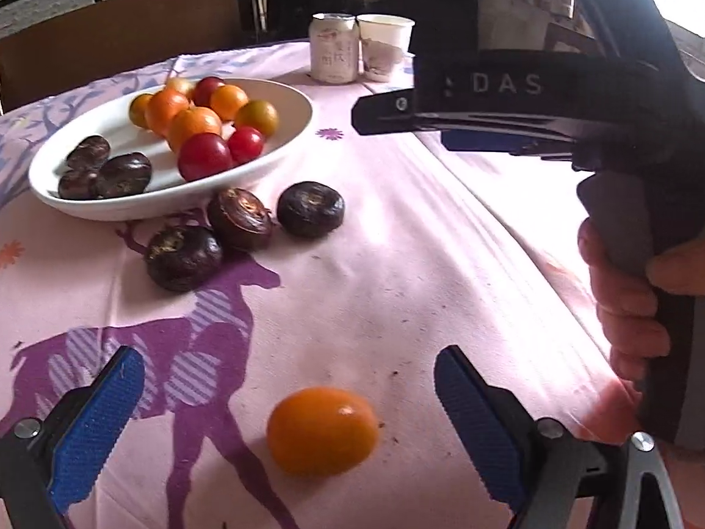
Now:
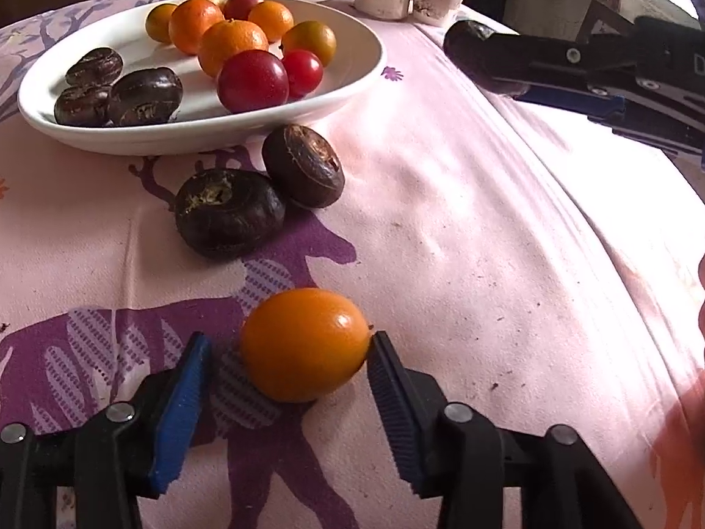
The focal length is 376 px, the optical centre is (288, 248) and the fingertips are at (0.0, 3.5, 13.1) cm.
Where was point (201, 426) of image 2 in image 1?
[155, 404]
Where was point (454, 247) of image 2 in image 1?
[366, 269]
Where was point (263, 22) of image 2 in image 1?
[220, 104]
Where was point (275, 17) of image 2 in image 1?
[231, 98]
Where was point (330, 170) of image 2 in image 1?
[255, 220]
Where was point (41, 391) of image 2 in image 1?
[44, 385]
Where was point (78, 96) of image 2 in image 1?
[75, 177]
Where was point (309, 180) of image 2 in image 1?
[238, 228]
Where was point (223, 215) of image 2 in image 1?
[175, 257]
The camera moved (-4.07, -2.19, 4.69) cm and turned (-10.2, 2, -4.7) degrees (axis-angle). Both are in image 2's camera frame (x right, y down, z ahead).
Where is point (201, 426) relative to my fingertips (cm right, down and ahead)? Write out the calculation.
Same point in image 1: (155, 404)
Lens distortion: significant, but it mostly cancels in the depth
With the camera's turn undone = (155, 404) rotated by (10.2, -2, 4.7) degrees = (138, 321)
Disparity in y = 321 - 426 = -105 px
Pixels from centre = 321 - 248 = 73 px
Depth = (focal length * move down - pixels from centre * move ahead) / disparity = (376 * (-2.19) - 73 * 4.69) / (-105) = (-823.44 - 342.37) / (-105) = -1165.81 / (-105) = 11.1 cm
Right of the camera: about -2.8 cm
Down from the camera: about 5.9 cm
From the fingertips = (right, down, depth) - fingertips = (-2.8, 5.9, 11.1) - (0.0, 3.5, 13.1) = (-2.8, 2.4, -2.0) cm
Between the fingers? maybe
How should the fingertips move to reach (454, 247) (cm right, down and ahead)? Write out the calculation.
Same point in image 1: (366, 269)
Lens distortion: too large to triangulate
Estimated depth: about 16.4 cm
Right of the camera: about 7.8 cm
Down from the camera: about 0.0 cm
From the fingertips = (right, down, depth) - fingertips = (7.8, 0.0, 16.4) - (0.0, 3.5, 13.1) = (7.8, -3.5, 3.3) cm
Between the fingers? no
